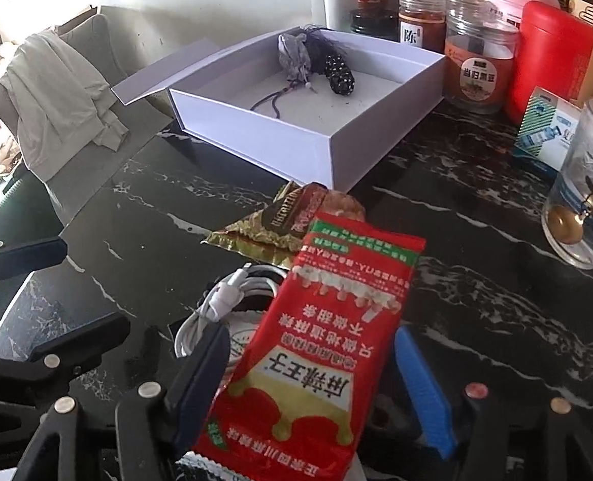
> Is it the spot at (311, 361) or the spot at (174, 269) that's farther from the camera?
the spot at (174, 269)
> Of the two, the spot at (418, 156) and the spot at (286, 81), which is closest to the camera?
the spot at (418, 156)
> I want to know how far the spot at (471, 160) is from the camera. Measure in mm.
255 mm
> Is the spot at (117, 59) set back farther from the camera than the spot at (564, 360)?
yes
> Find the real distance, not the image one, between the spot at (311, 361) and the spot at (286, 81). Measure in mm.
372 mm
